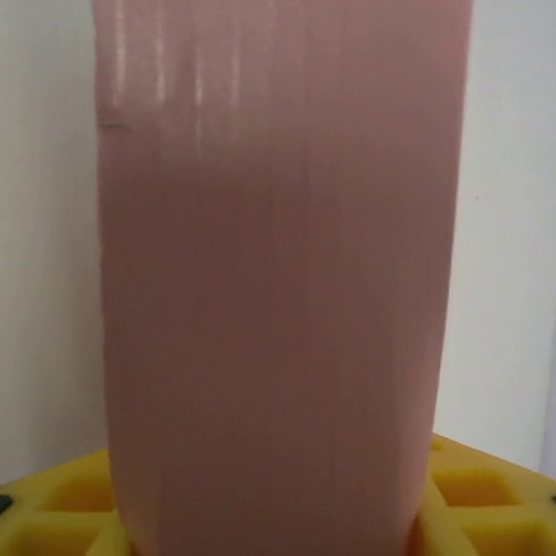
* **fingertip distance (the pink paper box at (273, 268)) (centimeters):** 5.5
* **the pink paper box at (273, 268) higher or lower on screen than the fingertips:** higher
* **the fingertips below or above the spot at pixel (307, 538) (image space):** above
